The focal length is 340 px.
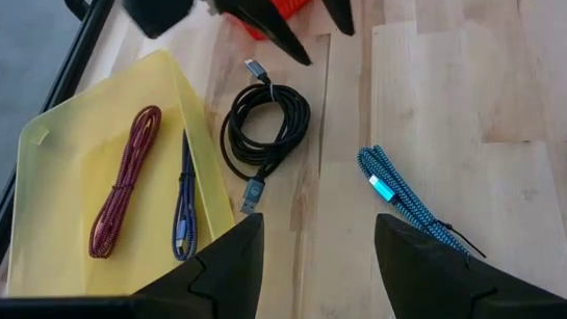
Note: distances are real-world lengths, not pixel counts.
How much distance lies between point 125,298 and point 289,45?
0.21 meters

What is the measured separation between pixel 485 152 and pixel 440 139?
35 mm

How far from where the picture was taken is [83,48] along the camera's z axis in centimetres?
49.8

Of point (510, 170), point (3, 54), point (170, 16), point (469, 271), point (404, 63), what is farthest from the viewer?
point (3, 54)

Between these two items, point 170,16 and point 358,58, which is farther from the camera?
point 358,58

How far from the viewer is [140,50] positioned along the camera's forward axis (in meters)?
0.47

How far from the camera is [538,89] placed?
0.882 ft

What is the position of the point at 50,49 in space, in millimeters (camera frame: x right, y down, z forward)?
(-1633, -773, 2393)

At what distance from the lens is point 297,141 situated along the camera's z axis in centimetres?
31.3

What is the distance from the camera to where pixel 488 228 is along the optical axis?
0.24 m

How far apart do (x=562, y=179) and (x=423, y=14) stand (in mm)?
200

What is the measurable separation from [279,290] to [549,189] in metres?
0.21

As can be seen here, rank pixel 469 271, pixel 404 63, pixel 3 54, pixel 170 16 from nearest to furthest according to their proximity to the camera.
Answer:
pixel 469 271
pixel 170 16
pixel 404 63
pixel 3 54

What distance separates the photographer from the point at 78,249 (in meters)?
0.35

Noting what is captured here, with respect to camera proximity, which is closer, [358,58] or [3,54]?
[358,58]

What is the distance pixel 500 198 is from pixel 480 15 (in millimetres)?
184

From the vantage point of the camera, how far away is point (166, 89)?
37.5 cm

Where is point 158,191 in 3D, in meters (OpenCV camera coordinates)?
(-0.130, 0.034, 0.351)

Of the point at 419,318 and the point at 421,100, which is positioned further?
the point at 421,100

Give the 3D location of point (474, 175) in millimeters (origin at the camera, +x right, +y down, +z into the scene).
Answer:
(149, 12, 257)

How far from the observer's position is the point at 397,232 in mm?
88

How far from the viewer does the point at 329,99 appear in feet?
1.09
